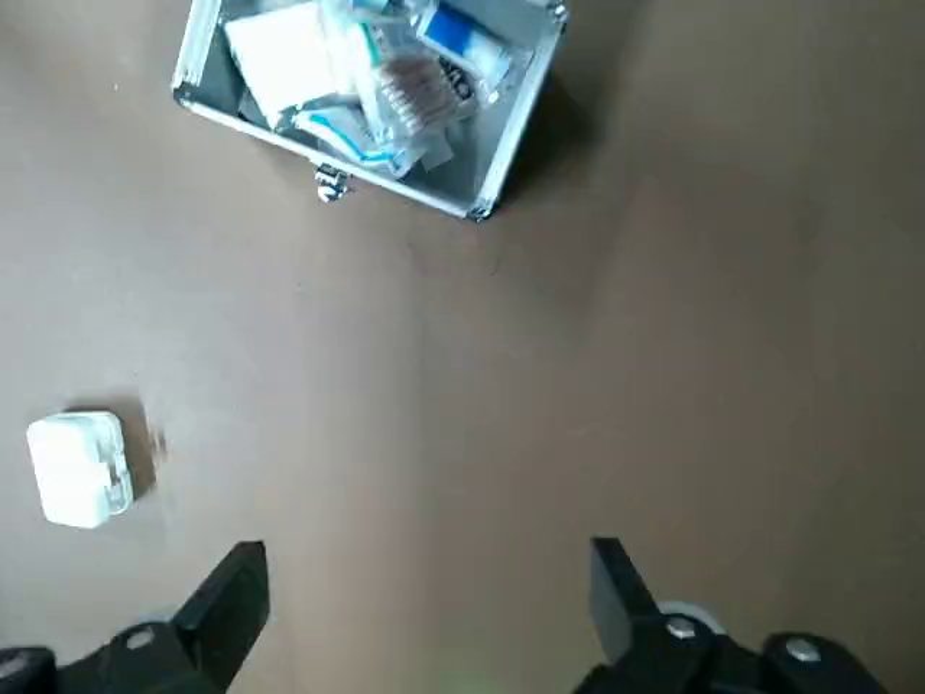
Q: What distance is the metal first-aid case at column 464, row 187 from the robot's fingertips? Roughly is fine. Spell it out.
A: Forty-two centimetres.
